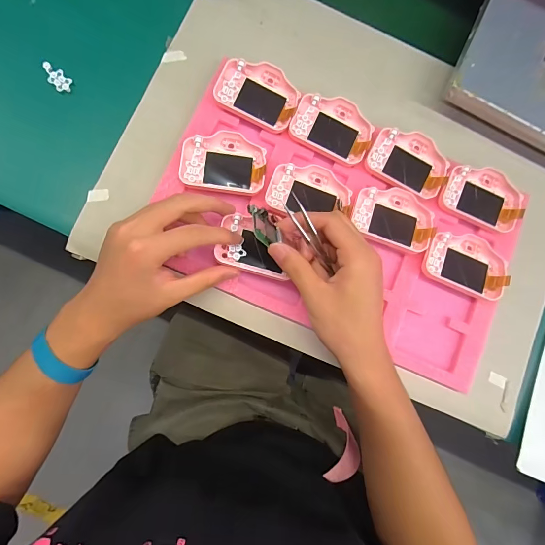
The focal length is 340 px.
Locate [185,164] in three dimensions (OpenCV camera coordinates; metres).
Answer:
(-0.087, -0.108, 0.345)

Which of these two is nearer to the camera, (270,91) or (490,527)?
(270,91)

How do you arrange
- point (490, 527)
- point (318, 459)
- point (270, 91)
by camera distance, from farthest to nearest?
point (490, 527)
point (318, 459)
point (270, 91)

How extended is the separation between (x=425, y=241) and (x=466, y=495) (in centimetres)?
119.0

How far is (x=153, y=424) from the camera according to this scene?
1.441ft

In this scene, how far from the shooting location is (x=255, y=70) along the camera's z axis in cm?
36.2

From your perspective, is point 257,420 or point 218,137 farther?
point 257,420

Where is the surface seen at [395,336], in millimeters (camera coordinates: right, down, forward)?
(126, 65, 351)

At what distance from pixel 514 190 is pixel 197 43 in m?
0.38

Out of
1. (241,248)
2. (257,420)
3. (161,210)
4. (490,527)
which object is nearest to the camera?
(161,210)

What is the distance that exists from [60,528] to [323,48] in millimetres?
520

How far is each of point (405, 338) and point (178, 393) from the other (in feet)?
1.05

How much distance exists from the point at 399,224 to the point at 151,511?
14.10 inches

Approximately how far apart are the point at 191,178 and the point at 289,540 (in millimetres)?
334

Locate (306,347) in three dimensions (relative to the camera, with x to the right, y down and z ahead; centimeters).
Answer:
(3.5, 7.9, 36.0)

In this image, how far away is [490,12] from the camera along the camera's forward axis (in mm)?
371

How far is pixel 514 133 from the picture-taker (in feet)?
1.20

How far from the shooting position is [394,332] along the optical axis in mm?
352

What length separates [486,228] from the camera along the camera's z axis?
1.225 feet

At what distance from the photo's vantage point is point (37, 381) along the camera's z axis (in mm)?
312

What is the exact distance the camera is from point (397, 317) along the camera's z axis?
1.163ft

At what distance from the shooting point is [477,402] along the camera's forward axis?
378 millimetres

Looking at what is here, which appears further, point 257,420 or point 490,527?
point 490,527
